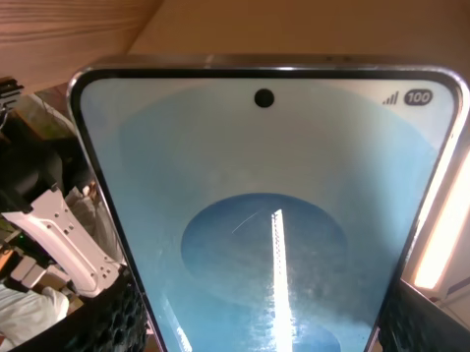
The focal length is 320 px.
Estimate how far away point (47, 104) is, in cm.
177.9
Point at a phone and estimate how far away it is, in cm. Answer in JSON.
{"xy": [268, 160], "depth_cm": 6.3}
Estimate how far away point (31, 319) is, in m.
1.92
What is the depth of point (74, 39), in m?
0.58
